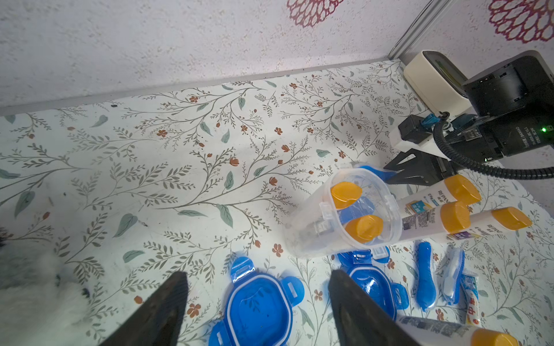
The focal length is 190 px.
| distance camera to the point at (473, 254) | 38cm |
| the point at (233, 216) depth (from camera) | 29cm |
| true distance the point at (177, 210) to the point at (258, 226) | 12cm |
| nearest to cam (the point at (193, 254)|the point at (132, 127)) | the point at (193, 254) |
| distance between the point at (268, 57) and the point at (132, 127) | 31cm |
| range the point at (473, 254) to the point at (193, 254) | 52cm |
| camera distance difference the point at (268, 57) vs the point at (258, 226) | 15cm |
